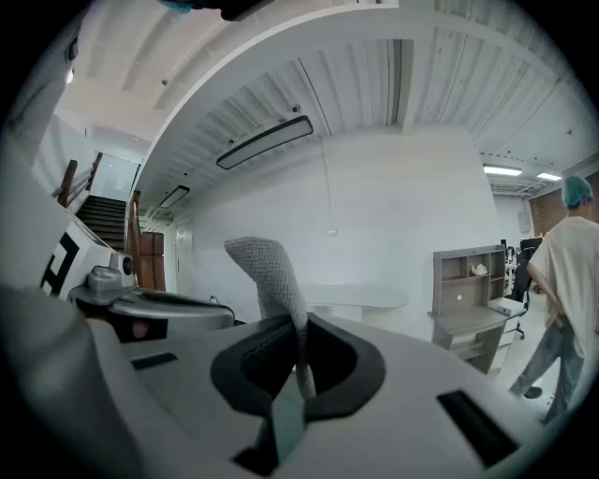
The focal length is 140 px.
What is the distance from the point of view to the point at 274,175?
189.7 cm

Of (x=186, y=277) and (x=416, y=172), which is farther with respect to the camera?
(x=186, y=277)

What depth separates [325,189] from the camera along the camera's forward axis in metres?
1.589

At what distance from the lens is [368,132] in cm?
140.2

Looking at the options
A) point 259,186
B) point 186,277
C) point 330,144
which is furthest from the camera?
point 186,277

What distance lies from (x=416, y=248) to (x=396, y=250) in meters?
0.214

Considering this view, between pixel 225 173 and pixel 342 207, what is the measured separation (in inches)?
85.66

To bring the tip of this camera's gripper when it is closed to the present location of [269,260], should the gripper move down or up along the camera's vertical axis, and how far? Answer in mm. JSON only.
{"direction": "up", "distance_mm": 41}

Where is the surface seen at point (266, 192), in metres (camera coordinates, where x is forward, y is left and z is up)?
(1.929, 0.510, 0.733)

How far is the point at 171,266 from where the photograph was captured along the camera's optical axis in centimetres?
314.7

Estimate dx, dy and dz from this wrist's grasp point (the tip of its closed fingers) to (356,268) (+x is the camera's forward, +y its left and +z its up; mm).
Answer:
(1291, -571, -215)

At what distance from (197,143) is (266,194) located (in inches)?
48.78

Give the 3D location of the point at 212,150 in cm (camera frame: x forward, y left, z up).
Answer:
(163.4, 129.1, 135.5)

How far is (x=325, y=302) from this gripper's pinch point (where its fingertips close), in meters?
0.961

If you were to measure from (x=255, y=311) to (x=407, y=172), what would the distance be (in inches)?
103.15

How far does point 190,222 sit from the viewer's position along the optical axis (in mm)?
2821

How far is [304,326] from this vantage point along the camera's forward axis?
0.090 meters

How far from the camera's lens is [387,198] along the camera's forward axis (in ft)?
4.293

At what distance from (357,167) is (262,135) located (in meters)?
1.080

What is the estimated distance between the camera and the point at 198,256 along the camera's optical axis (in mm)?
2565

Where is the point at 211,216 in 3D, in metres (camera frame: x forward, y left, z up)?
(2.442, 1.738, 0.516)

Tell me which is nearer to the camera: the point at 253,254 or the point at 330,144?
the point at 253,254

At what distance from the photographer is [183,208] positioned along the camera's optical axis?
299.3 centimetres

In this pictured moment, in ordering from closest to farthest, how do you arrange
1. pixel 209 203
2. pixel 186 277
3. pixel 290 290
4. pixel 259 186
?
pixel 290 290 → pixel 259 186 → pixel 209 203 → pixel 186 277

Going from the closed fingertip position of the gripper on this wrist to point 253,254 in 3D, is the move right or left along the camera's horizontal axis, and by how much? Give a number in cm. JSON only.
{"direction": "left", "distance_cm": 2.8}

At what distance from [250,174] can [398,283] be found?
250.8 centimetres

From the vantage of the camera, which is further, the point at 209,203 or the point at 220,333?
the point at 209,203
